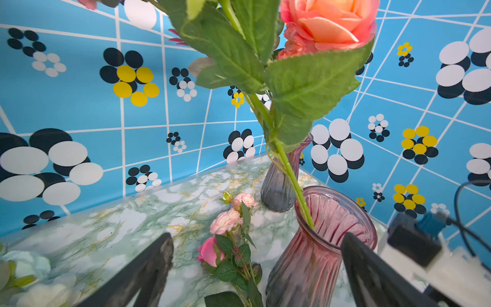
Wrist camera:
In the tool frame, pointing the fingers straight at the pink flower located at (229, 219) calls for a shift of 54 mm to the left and 221 mm down.
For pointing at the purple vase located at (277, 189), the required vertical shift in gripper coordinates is down.
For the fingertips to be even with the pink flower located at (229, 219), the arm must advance 207 mm.
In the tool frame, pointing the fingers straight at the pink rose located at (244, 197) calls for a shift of 22 mm to the left and 220 mm down.
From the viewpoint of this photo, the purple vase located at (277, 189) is 465 mm away.
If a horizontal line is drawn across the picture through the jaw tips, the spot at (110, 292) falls below it.
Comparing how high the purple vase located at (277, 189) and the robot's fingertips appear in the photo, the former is higher.
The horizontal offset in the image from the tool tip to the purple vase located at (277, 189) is 64 mm to the right.
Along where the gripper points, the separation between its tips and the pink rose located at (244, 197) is 268 mm.
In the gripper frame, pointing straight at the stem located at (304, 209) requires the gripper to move down.
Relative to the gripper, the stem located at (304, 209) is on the right.
